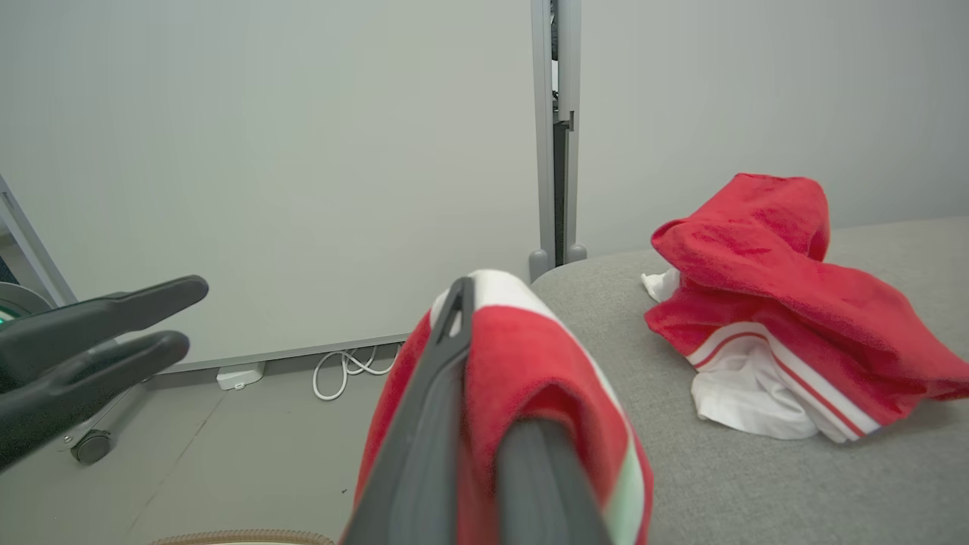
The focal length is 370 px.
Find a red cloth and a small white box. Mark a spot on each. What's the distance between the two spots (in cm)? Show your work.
Red cloth: pixel (863, 360), depth ≈ 20.1 cm
Small white box: pixel (237, 375), depth ≈ 84.8 cm
Gap across the image ≈ 80.6 cm
Depth gap = 84.8 - 20.1 = 64.7 cm
Distance = √(gap across the image² + depth gap²) = √(80.6² + 64.7²) = 103.4 cm
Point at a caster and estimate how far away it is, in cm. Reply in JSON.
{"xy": [92, 447], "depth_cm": 69.2}
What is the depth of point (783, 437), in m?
0.218
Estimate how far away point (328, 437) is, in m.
0.706
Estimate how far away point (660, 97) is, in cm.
63.5
